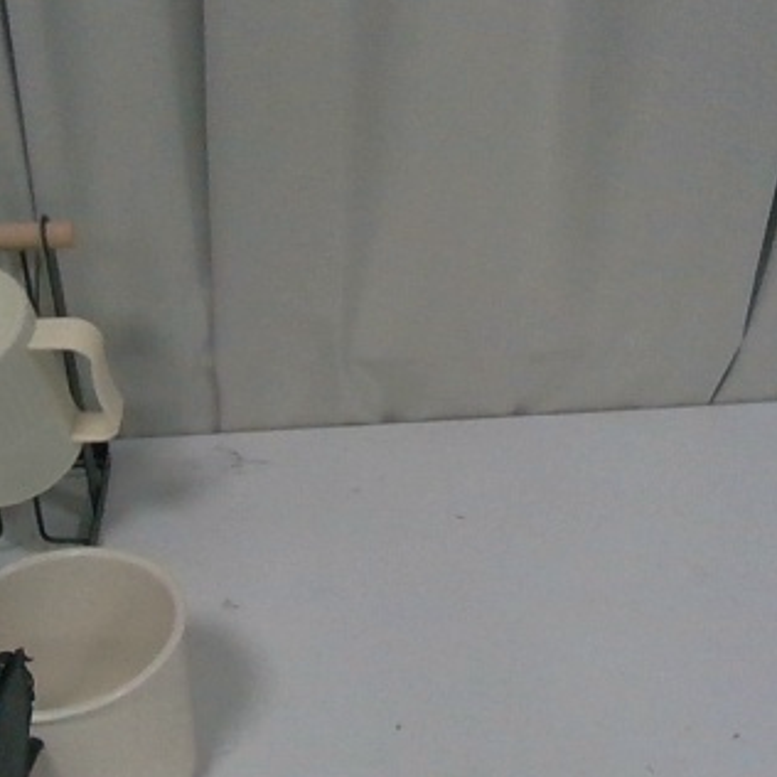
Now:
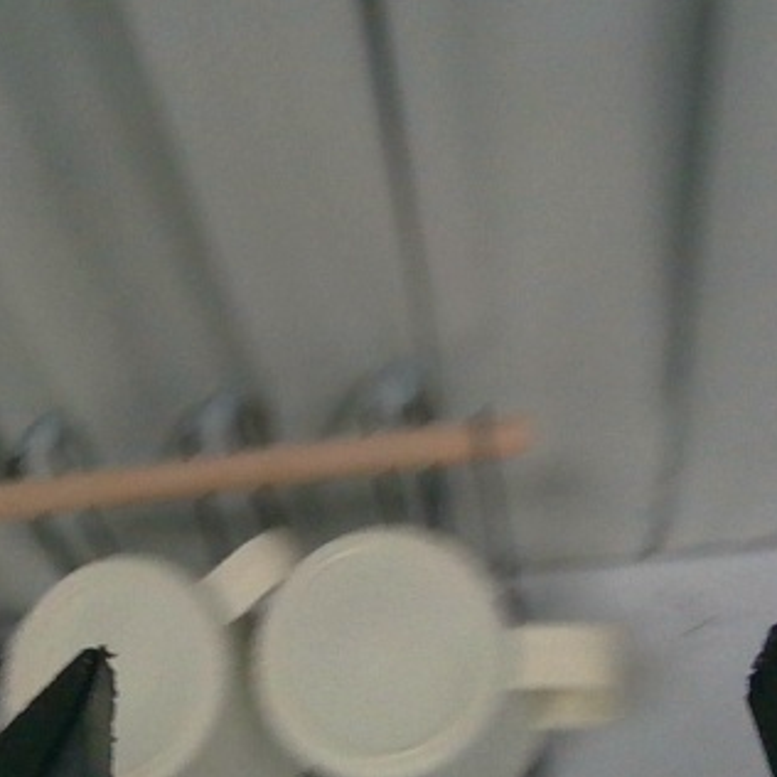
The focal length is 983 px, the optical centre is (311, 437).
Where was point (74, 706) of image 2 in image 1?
on the gripper
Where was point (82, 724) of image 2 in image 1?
on the gripper
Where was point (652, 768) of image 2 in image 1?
[177, 534]
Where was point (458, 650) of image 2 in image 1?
out of view
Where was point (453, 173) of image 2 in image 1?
[47, 68]
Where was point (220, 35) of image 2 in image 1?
out of view
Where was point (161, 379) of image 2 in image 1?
out of view
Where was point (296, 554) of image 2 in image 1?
out of view
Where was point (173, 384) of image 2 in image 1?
out of view
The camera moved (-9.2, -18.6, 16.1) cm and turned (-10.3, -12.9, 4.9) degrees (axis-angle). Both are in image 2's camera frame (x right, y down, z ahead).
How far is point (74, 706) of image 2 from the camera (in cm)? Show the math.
In image 1: it moves with the camera, so can't triangulate
Depth by eye: about 8.8 cm
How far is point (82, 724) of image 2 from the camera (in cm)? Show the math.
In image 1: it moves with the camera, so can't triangulate
Depth by eye: about 8.9 cm
